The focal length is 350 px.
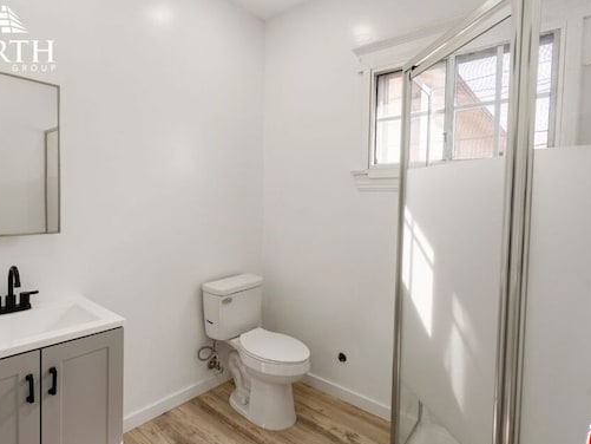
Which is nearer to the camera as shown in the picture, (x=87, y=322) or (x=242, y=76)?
(x=87, y=322)

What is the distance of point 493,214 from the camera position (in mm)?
1148

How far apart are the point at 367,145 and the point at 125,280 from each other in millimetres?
1679

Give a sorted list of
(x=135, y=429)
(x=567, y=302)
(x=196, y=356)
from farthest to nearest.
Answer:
(x=196, y=356) → (x=135, y=429) → (x=567, y=302)

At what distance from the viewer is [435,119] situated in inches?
59.1

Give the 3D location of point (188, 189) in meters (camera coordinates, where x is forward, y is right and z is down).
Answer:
(2.23, -0.71, -0.21)

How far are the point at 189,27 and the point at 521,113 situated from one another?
1.97m

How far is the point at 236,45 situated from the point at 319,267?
1736 mm

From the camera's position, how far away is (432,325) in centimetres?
146

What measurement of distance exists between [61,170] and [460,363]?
192 cm

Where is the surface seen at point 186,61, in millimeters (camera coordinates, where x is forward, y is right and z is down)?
(2156, -703, -1031)

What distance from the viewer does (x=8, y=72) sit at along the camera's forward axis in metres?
1.41

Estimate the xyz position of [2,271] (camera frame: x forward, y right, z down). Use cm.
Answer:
(146, -132, 22)

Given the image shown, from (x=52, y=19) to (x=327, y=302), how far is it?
7.52 ft

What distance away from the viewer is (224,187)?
2486mm

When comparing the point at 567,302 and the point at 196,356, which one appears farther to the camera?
the point at 196,356

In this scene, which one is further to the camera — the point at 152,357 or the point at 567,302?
the point at 152,357

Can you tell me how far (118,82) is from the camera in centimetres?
181

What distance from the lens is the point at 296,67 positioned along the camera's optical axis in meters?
2.56

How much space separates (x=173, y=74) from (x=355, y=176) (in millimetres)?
1326

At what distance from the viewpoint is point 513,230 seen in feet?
3.53

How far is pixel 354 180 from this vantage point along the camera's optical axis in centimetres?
233

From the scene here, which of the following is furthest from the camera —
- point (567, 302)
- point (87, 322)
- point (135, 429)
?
point (135, 429)
